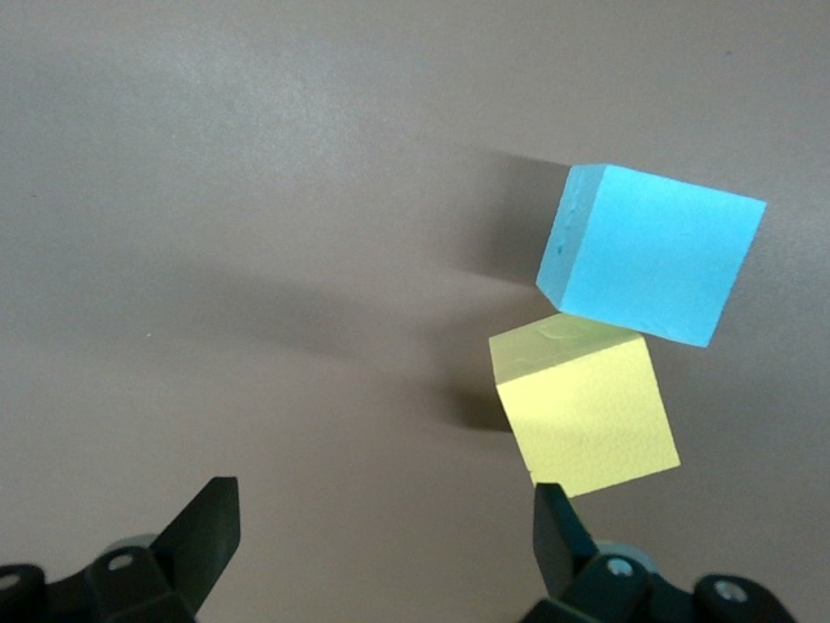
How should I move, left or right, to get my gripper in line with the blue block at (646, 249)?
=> right
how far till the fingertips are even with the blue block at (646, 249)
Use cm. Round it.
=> 3
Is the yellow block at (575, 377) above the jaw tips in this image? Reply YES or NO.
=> YES
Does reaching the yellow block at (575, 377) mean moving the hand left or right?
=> right
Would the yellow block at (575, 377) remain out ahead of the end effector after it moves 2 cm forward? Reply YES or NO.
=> YES
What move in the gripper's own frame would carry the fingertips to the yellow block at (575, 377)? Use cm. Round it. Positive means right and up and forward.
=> [7, 4, 4]
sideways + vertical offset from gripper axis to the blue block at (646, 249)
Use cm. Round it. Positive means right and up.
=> [10, 9]
